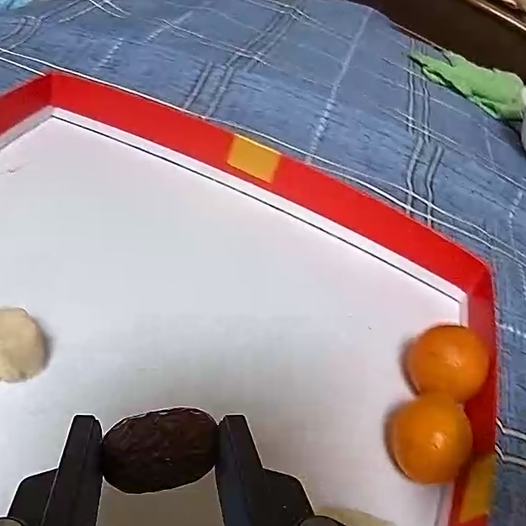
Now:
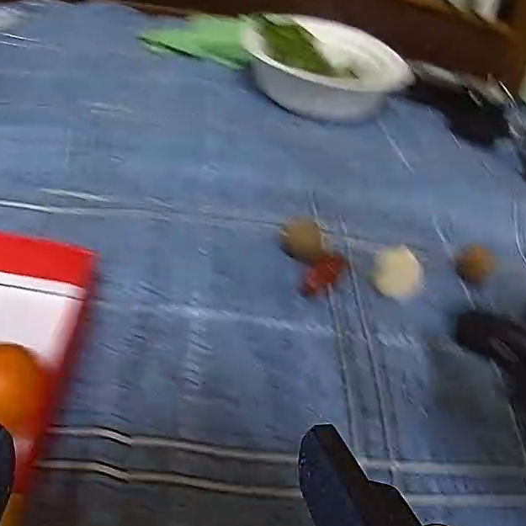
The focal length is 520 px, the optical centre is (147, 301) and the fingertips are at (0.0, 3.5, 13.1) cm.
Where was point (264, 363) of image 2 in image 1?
out of view
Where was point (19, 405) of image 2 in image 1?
[476, 385]
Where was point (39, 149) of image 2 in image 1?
[374, 139]
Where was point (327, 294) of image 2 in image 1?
out of view
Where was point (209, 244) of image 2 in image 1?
[524, 281]
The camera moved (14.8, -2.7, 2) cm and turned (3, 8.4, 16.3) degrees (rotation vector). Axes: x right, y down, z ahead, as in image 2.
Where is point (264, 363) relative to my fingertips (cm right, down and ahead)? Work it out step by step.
In image 1: out of view, so can't triangulate
Estimated depth ~ 21.6 cm
Right of the camera = (x - centre x) * depth / focal length = (264 - 147) * 21.6 / 520 = 4.9 cm
Down from the camera = (y - centre y) * depth / focal length = (363 - 301) * 21.6 / 520 = 2.6 cm
Offset = (right, down, depth) - fingertips = (4.9, 2.6, 21.6) - (0.0, 3.5, 13.1) = (4.9, -0.9, 8.5) cm
Between the fingers? no
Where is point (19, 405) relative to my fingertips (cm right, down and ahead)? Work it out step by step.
In image 1: (476, 385)
Lens distortion: too large to triangulate
Estimated depth ~ 16.6 cm
Right of the camera = (x - centre x) * depth / focal length = (19 - 147) * 16.6 / 520 = -4.1 cm
Down from the camera = (y - centre y) * depth / focal length = (405 - 301) * 16.6 / 520 = 3.3 cm
Offset = (right, down, depth) - fingertips = (-4.1, 3.3, 16.6) - (0.0, 3.5, 13.1) = (-4.1, -0.2, 3.5) cm
Between the fingers? no
